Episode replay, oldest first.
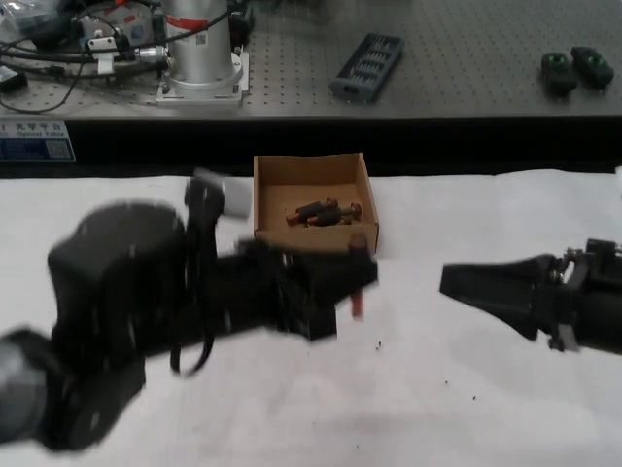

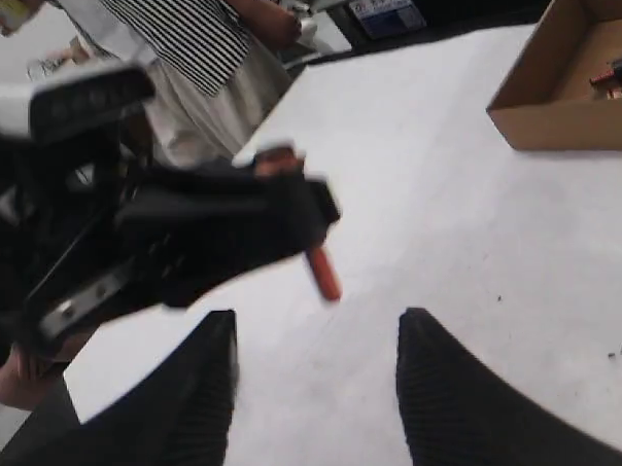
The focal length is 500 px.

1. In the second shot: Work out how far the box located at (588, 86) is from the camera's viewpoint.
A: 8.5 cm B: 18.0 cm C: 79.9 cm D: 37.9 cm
D
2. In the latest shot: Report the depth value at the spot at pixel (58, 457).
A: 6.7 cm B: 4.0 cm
A
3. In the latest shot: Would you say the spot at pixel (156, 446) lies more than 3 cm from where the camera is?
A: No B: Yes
B
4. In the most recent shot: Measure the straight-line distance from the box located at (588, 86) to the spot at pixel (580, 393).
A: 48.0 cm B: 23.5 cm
B
